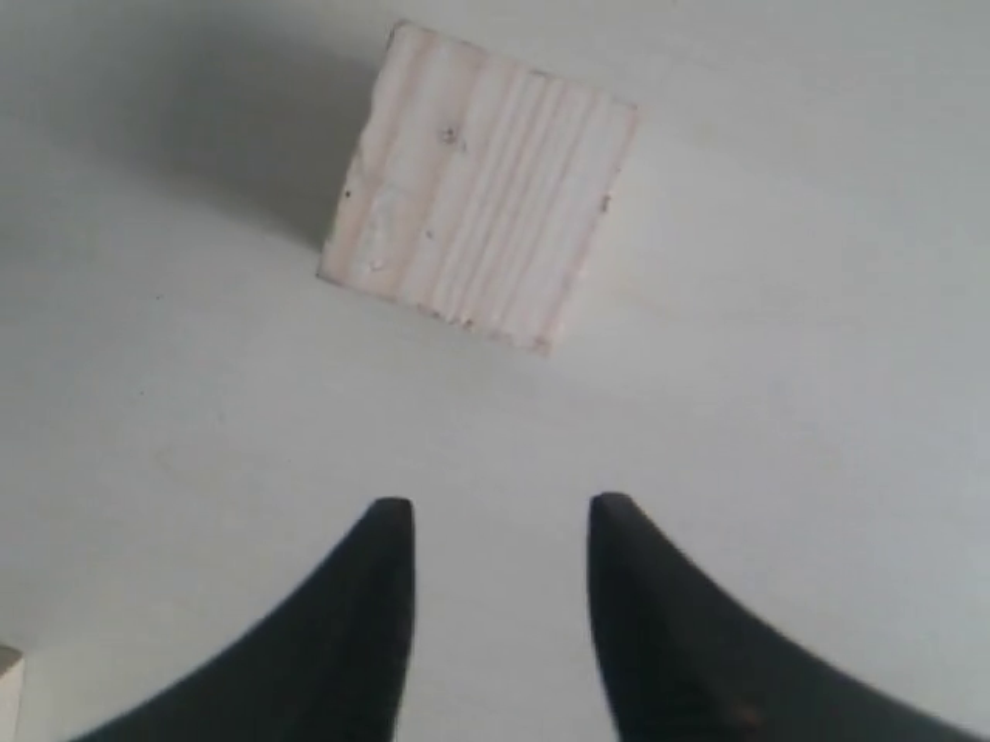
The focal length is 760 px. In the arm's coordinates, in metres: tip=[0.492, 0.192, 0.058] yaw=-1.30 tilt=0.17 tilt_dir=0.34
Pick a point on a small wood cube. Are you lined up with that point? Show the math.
Small wood cube: at (486, 166)
Spot straight below the gripper: (497, 418)
Offset right in the image ≈ -0.004 m
Offset up in the image ≈ 0.061 m
Image right, in the arm's axes = (cos(yaw), sin(yaw)) = (cos(-1.30), sin(-1.30)) = (0.267, -0.964)
Image up, in the arm's axes = (-sin(yaw), cos(yaw)) = (0.964, 0.267)
Move = offset right × image right + offset up × image up = -0.004 × (0.267, -0.964) + 0.061 × (0.964, 0.267) = (0.058, 0.020) m
New position = tip + move = (0.492, 0.192) + (0.058, 0.020) = (0.550, 0.212) m
Length of the move = √(0.058² + 0.020²) = 0.061 m
Lined up (within 0.02 m)? 0.061 ≥ 0.02, so no
